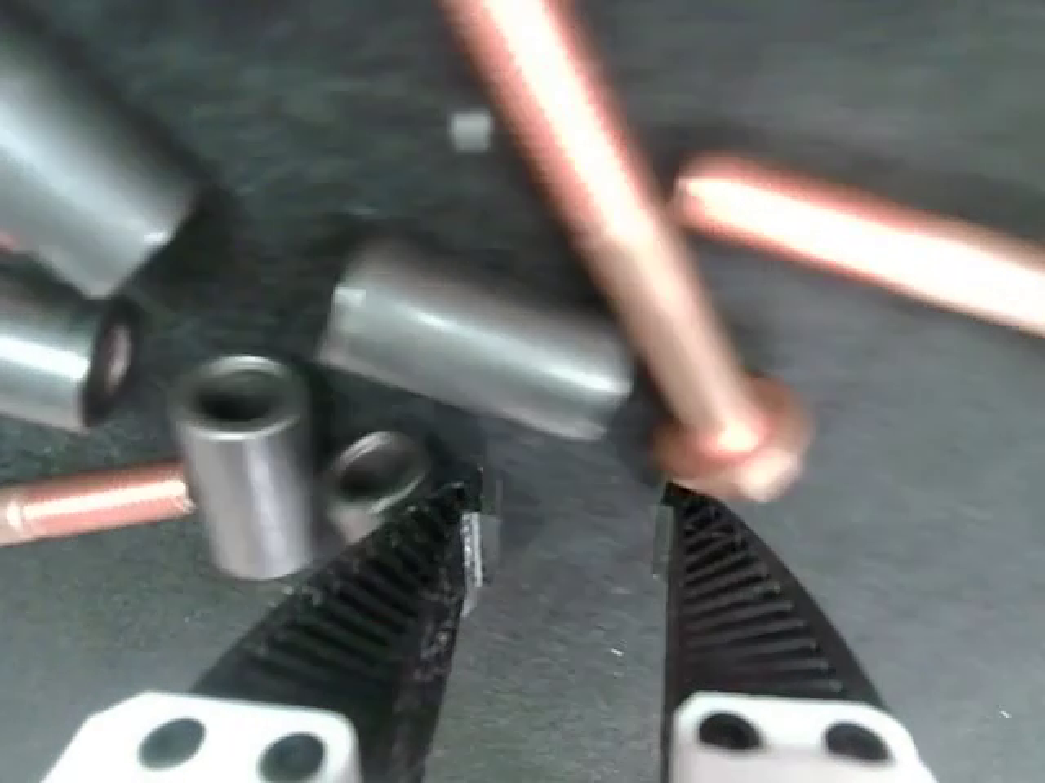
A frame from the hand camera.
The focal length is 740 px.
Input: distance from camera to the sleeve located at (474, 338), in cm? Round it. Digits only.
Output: 9
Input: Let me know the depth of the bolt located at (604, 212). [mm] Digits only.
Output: 83
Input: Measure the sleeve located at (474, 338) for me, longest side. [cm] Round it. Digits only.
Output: 4
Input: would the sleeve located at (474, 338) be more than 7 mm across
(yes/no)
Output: Yes
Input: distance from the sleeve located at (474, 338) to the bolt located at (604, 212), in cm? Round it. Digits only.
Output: 2
